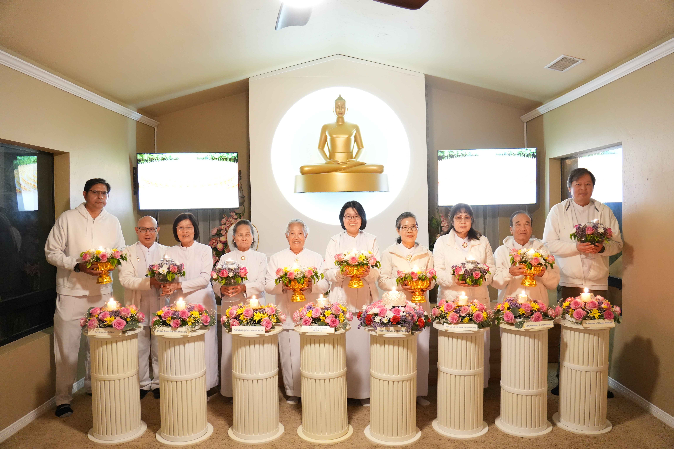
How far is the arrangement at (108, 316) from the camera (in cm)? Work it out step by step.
Edges: (82, 317), (143, 321)
Physical size ≈ 42.6 cm
Size in the image = √((143 - 82)² + (321 - 317)²) = 61 px
Focal length ≈ 470 px
Distance = focal length · physical size / size in the image = 470 · 42.6 / 61 = 328.2 cm
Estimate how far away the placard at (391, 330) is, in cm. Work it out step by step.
Edges: (376, 332), (408, 332)
Physical size ≈ 20.9 cm
Size in the image = 408 - 376 = 32 px
Distance = focal length · physical size / size in the image = 470 · 20.9 / 32 = 307.0 cm
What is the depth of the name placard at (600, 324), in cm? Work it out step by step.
Edges: (581, 324), (614, 323)
Physical size ≈ 22.4 cm
Size in the image = √((614 - 581)² + (324 - 323)²) = 33 px
Distance = focal length · physical size / size in the image = 470 · 22.4 / 33 = 319.0 cm
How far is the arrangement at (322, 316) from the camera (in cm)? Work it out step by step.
Edges: (293, 312), (353, 318)
Physical size ≈ 40.9 cm
Size in the image = √((353 - 293)² + (318 - 312)²) = 60 px
Distance = focal length · physical size / size in the image = 470 · 40.9 / 60 = 320.4 cm
